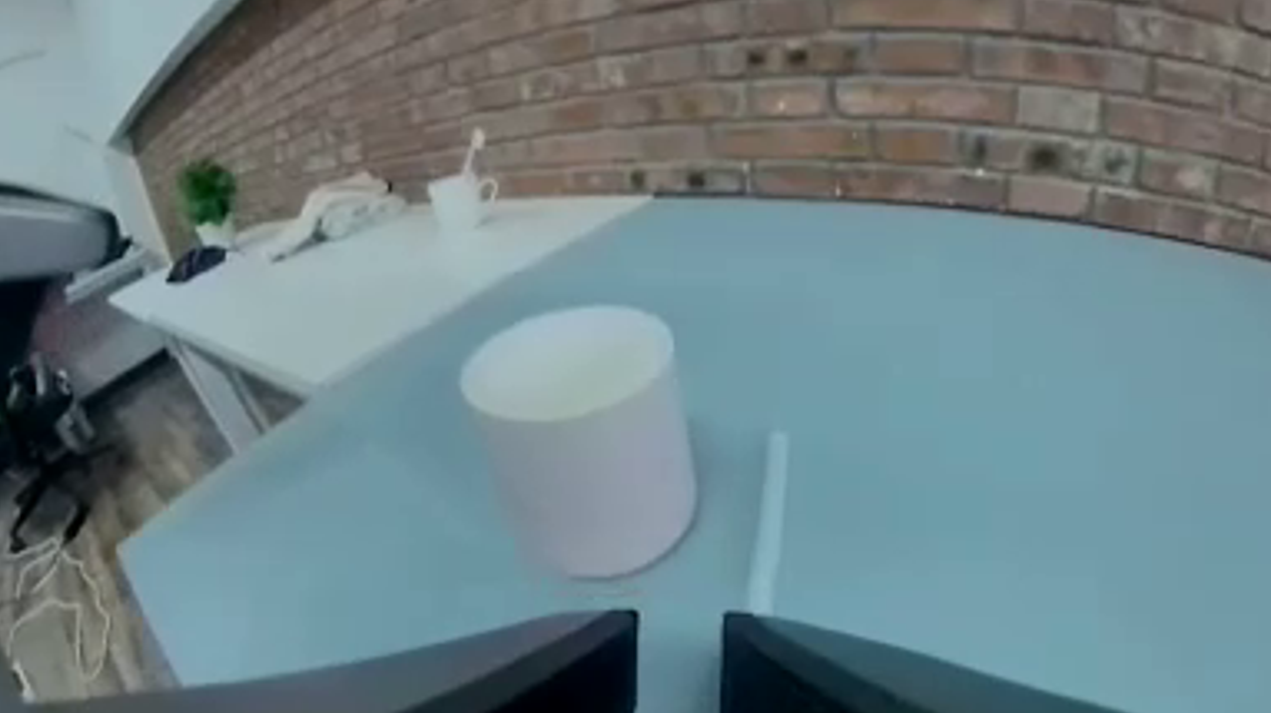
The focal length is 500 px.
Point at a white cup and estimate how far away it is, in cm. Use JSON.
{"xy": [582, 436], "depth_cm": 16.1}
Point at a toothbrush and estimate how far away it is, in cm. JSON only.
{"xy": [764, 562], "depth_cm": 19.3}
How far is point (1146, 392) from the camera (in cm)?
25.1
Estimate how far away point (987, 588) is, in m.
0.168
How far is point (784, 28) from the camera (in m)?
0.576
